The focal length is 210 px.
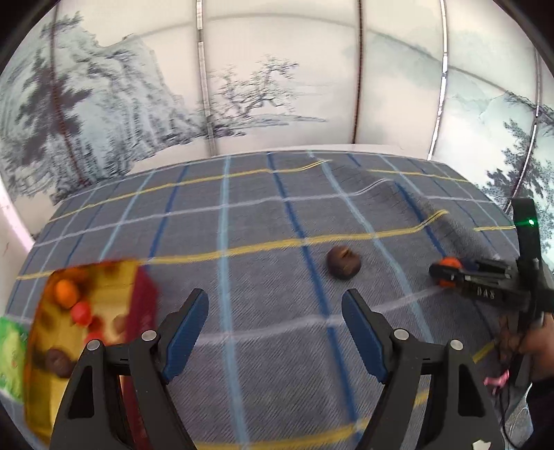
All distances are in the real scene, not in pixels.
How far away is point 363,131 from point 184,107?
2.005 feet

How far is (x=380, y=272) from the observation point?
0.232 metres

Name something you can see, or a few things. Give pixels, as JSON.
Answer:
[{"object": "green packet", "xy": [10, 356]}]

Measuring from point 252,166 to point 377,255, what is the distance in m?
0.322

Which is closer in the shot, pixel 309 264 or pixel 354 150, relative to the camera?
pixel 309 264

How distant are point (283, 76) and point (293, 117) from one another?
0.144 metres

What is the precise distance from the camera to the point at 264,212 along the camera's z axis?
32.2 centimetres

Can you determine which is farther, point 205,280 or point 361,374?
point 205,280

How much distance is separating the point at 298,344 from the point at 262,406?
0.066 meters

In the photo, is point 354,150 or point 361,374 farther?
point 354,150

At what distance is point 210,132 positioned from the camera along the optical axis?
0.585m

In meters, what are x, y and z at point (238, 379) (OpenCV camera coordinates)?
(-0.032, 0.124, 0.151)

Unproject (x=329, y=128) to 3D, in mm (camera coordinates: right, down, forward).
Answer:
(185, -362, 645)

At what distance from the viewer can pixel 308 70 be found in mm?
501

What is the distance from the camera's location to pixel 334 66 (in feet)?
1.627

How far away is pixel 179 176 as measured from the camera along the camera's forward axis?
44.0 cm

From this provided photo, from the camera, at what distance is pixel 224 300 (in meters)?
0.212

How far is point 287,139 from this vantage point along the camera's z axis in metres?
0.647
